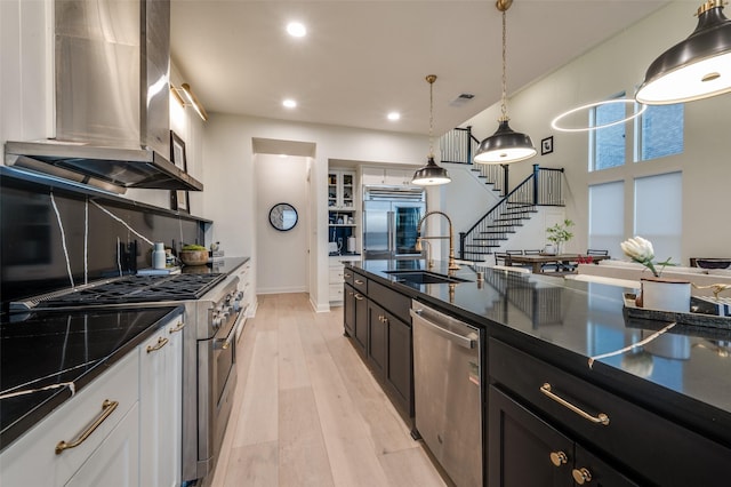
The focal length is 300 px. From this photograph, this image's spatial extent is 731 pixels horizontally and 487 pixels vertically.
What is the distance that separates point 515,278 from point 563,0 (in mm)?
2277

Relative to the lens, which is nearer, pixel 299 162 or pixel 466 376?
pixel 466 376

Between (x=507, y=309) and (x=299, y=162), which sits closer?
(x=507, y=309)

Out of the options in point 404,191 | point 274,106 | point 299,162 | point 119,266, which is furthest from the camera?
point 299,162

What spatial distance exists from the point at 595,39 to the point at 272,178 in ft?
17.8

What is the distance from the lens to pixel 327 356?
119 inches

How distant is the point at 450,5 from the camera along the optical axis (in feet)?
8.02

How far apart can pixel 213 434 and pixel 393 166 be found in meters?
4.72

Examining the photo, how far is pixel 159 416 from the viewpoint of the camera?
1150mm

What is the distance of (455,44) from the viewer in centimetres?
293

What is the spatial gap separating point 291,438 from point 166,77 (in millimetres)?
2379

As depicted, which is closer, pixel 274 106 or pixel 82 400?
pixel 82 400

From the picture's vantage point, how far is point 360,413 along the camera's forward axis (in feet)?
6.79

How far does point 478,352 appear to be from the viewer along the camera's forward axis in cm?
117

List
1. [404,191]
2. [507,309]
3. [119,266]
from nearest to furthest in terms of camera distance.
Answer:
[507,309] < [119,266] < [404,191]

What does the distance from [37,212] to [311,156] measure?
436 centimetres

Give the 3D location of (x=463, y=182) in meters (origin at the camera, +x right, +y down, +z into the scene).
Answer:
(2.73, -1.71, 8.38)

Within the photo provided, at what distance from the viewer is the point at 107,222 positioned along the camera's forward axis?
1860 mm

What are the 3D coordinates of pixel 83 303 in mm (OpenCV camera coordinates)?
(-1165, 248, 1241)

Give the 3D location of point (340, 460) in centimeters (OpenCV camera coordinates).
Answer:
(-13, 118, 164)

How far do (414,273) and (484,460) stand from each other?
1.53 m

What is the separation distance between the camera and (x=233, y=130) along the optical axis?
14.5 ft

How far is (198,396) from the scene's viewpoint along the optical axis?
4.61ft
